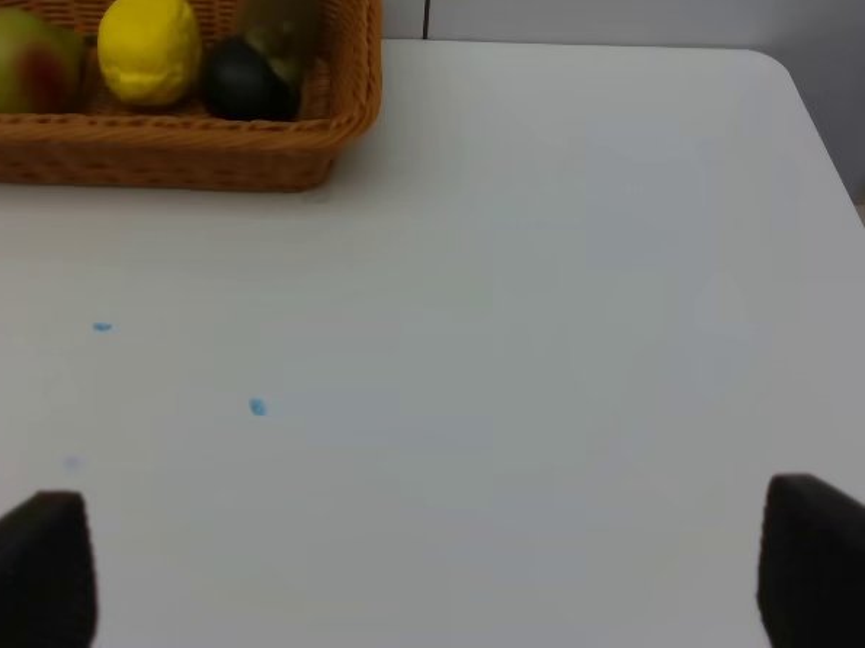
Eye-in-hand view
how far ahead along the gripper direction is the orange basket at (153, 146)
387mm
how much left or right till im lined up with the orange basket at (153, 146)
left by 140mm
